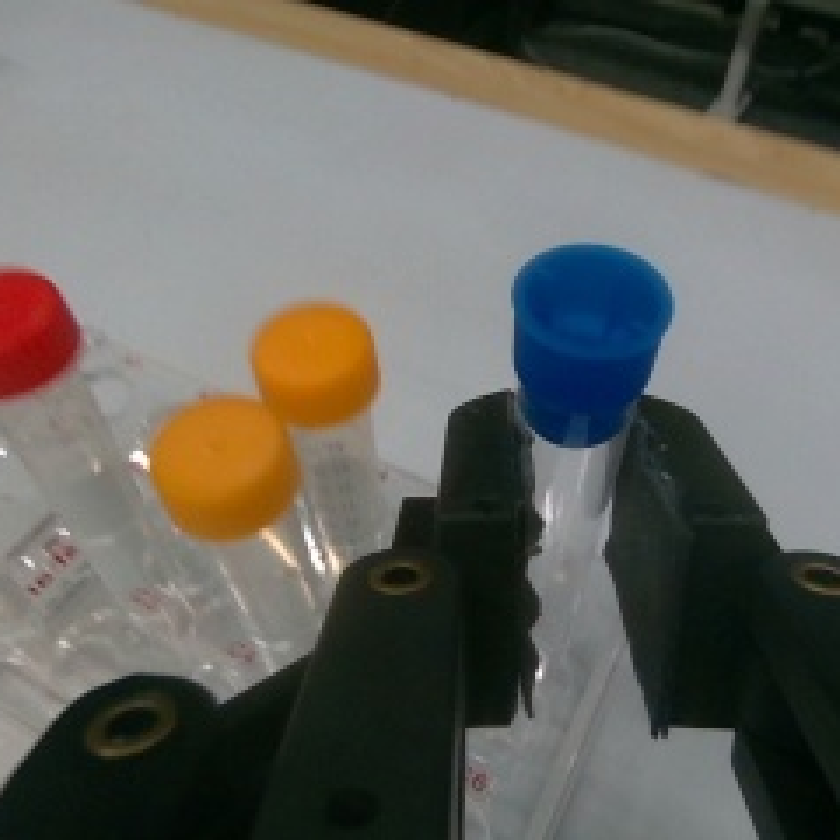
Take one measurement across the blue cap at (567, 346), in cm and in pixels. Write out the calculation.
Real size ≈ 1.2 cm
Edges: (516, 346), (659, 346)
Apparent size = 659 − 516 = 143 px
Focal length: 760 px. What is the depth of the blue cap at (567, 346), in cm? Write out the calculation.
Depth = focal length × real size / apparent size = 760 × 1.2 / 143 = 6.4 cm
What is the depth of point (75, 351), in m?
0.127
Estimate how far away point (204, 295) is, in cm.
31.1
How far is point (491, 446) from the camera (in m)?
0.088
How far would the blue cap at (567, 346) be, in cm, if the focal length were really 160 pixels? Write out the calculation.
Depth = focal length × real size / apparent size = 160 × 1.2 / 143 = 1.3 cm
